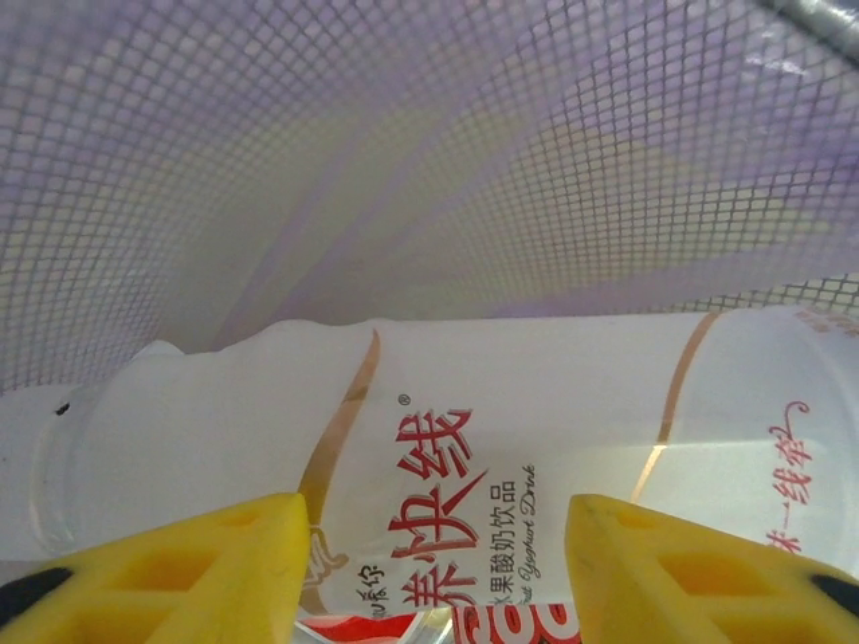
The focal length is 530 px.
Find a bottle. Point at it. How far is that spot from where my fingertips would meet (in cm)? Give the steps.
Where the fingertips would meet: pixel (435, 486), depth ~ 9.5 cm
Bottle: pixel (436, 443), depth ~ 9.9 cm
Forward = object depth - fingertip depth = 9.9 - 9.5 = 0.4 cm
Right of the fingertips ~ 0.0 cm
Down from the fingertips ~ -0.7 cm
Straight-line distance = sqrt(forward**2 + right**2 + down**2) = sqrt(0.4**2 + 0.0**2 + (-0.7)**2) = 0.8 cm
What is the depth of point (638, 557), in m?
0.067
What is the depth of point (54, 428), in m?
0.113
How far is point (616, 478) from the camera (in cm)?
9.8
